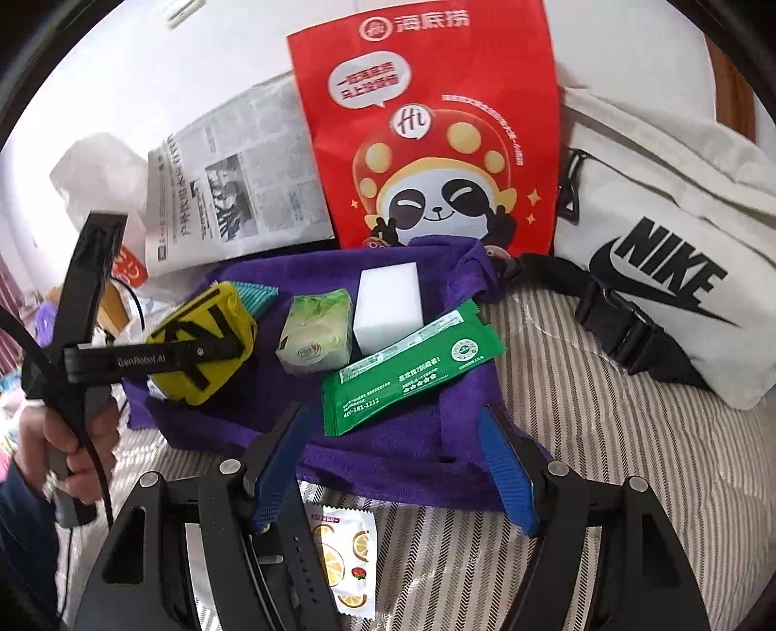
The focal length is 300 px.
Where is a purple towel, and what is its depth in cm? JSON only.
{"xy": [418, 452], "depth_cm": 16.6}
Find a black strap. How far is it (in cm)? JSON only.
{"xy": [631, 338], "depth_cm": 16.7}
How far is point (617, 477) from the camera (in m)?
0.127
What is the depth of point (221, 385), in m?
0.210
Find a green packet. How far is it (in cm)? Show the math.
Position in the image: (456, 342)
Edge pixels: (323, 414), (487, 325)
Size in the image = √((487 - 323)² + (414 - 325)²) = 187 px
Real size ≈ 12.4 cm
Depth = focal length · real size / size in the image = 300 · 12.4 / 187 = 19.9 cm
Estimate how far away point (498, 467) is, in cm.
8.7
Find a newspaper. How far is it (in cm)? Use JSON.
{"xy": [233, 182], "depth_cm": 28.2}
